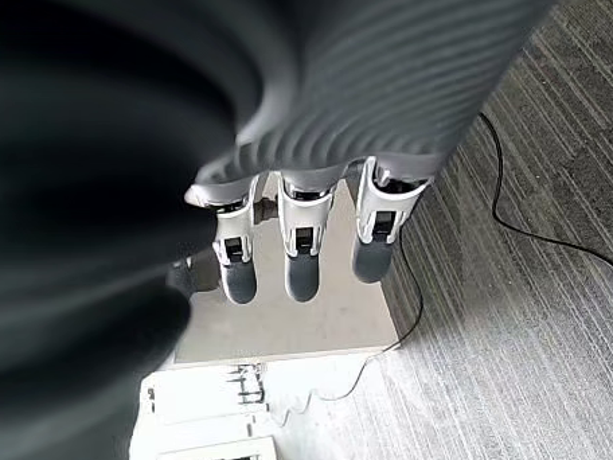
Depth-wise, the spot at pixel (284, 24) or the spot at pixel (452, 94): which comes first?
A. the spot at pixel (284, 24)
B. the spot at pixel (452, 94)
A.
Camera distance of the spot at pixel (264, 10)?
A. 101 millimeters
B. 62 millimeters
B.
I want to know how far the spot at pixel (328, 81) is from the camera.
A. 77 millimeters
B. 164 millimeters
C. 349 millimeters
A.
So how far away from us is the spot at pixel (528, 170) in this picture?
A. 1758 millimeters
B. 873 millimeters
B.
Which one is farther, camera-wise: the spot at pixel (175, 168) or the spot at pixel (507, 439)?
A. the spot at pixel (175, 168)
B. the spot at pixel (507, 439)
B.
